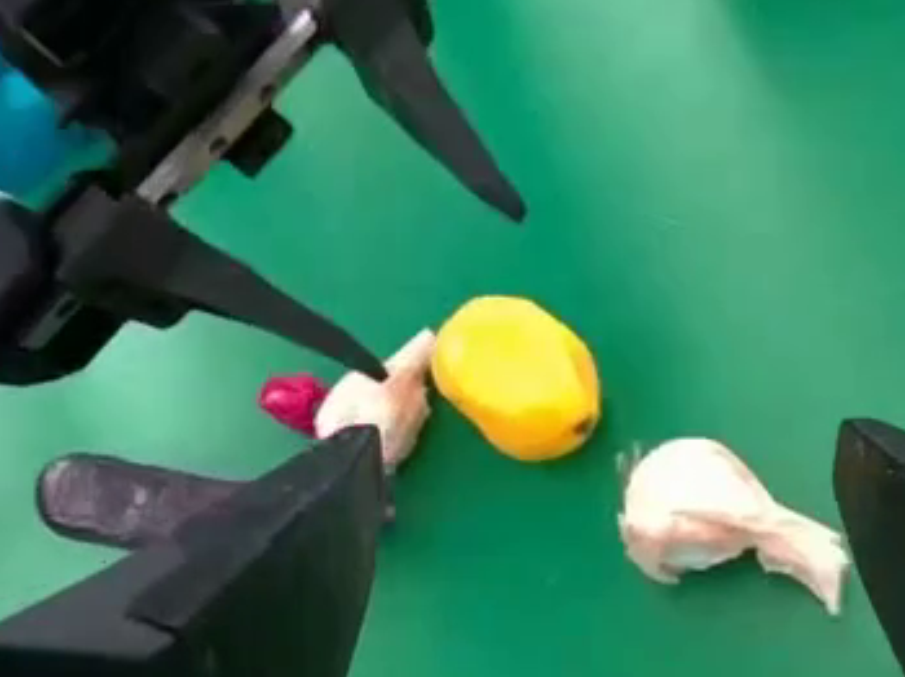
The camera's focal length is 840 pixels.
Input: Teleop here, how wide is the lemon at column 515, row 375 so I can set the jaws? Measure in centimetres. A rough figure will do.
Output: 4 centimeters.
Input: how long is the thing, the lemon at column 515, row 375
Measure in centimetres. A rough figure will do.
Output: 6 centimeters.
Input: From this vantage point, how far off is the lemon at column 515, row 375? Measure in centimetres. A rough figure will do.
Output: 28 centimeters.
